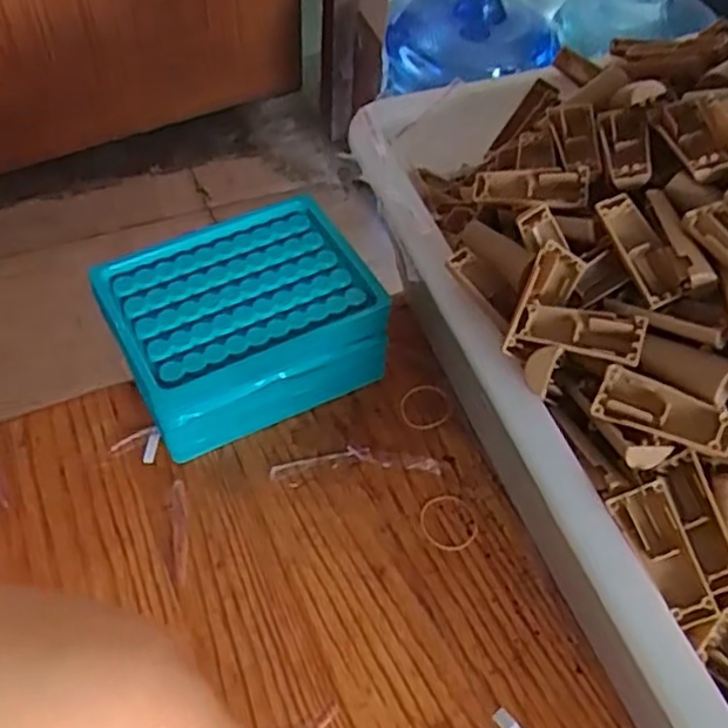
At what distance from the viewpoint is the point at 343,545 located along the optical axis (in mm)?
406

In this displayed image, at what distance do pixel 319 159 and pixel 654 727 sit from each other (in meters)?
1.100

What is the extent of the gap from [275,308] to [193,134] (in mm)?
1012

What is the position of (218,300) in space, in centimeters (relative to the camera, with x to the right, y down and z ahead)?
(-7.5, -3.3, 40.1)

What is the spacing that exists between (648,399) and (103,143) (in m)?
1.220

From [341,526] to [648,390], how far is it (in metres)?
0.185

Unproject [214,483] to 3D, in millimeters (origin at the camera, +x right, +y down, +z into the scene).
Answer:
(-81, 65, 423)

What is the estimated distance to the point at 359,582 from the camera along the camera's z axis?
0.394 metres

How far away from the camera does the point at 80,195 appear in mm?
1239

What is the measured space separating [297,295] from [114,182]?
0.963 metres

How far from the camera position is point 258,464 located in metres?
0.431

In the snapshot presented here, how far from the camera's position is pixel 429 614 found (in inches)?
15.21

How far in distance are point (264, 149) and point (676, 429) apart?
1142 mm

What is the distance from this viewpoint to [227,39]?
1237 millimetres

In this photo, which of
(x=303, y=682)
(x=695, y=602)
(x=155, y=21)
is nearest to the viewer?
(x=695, y=602)

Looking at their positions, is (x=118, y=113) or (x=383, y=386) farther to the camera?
(x=118, y=113)

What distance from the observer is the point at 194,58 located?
48.87 inches

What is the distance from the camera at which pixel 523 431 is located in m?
0.349

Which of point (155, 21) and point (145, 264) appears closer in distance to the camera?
point (145, 264)

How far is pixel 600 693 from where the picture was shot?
36.7 centimetres

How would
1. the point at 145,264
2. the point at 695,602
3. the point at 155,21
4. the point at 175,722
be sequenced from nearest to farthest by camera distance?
the point at 175,722
the point at 695,602
the point at 145,264
the point at 155,21

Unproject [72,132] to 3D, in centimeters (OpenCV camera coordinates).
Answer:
(-48.1, -38.2, 128.5)
